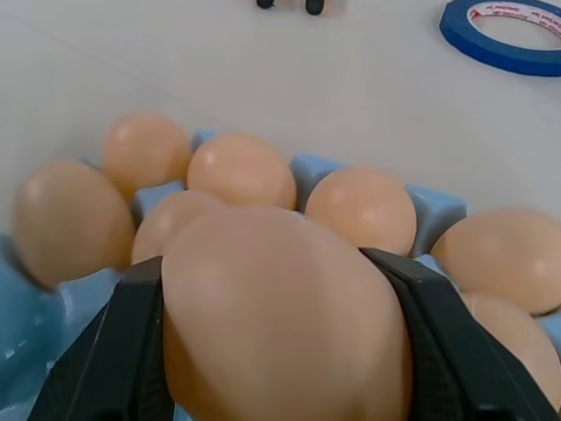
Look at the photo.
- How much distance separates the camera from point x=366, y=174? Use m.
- 0.163 meters
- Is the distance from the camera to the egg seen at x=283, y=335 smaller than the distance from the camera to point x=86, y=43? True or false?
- true
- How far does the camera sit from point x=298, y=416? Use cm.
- 6.5 centimeters
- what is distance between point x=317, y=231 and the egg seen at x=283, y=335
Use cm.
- 2.4 centimeters
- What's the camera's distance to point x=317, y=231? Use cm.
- 8.5 centimeters
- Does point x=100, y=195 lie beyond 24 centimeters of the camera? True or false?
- false
